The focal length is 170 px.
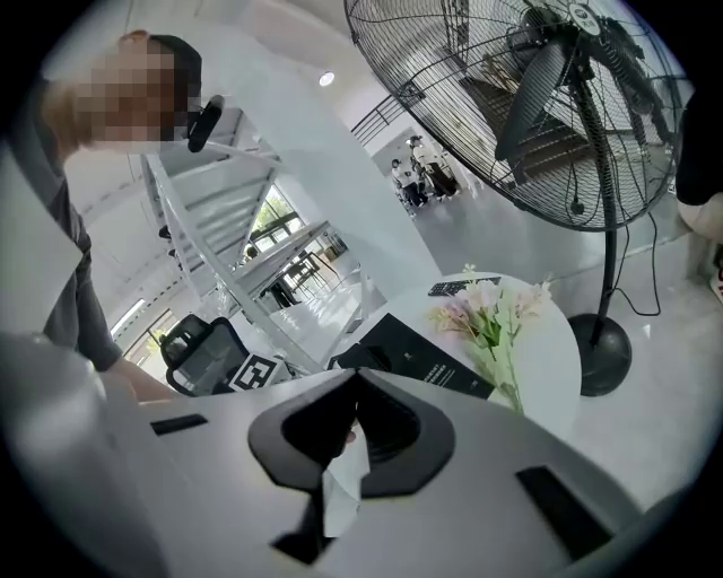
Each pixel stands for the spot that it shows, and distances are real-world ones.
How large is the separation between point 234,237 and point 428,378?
155.6 centimetres

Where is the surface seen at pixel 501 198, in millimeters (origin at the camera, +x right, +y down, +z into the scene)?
(1894, -1209, 1796)

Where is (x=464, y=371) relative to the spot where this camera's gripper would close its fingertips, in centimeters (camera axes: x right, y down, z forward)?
(13.6, 5.5, 7.7)

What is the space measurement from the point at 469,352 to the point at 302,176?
0.757 m

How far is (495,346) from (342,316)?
0.681 m

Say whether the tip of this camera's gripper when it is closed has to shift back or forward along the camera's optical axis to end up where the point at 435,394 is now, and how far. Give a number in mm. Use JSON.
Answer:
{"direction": "back", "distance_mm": 37}

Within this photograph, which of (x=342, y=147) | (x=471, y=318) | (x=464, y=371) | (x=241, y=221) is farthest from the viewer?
(x=241, y=221)

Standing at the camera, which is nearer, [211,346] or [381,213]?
[381,213]

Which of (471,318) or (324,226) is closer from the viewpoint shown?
(471,318)

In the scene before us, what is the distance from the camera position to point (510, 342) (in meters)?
0.176

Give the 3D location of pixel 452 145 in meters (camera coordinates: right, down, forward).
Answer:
(0.137, -0.215, 0.197)

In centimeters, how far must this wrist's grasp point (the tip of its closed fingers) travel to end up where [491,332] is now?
20.2

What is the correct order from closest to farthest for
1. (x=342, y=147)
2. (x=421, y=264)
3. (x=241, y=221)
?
(x=342, y=147) < (x=421, y=264) < (x=241, y=221)

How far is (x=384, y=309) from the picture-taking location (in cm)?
50.8

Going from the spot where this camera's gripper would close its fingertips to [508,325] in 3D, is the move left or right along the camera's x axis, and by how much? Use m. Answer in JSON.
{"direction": "right", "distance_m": 0.204}

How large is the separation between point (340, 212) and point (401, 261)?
1.017ft

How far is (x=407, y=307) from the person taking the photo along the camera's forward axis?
0.443 m

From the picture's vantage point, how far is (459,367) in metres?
0.190

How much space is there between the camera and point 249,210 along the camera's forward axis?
3.263 feet

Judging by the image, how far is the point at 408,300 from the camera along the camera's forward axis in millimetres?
466

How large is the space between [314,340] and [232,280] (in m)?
0.471

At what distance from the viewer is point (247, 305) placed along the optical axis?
1.411 feet

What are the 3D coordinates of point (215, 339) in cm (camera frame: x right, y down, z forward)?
(-82.4, 29.7, 75.8)

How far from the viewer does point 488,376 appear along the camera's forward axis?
0.166m

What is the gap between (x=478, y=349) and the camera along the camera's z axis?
0.190 meters

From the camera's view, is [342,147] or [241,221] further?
[241,221]

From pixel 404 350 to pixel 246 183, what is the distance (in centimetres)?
104.1
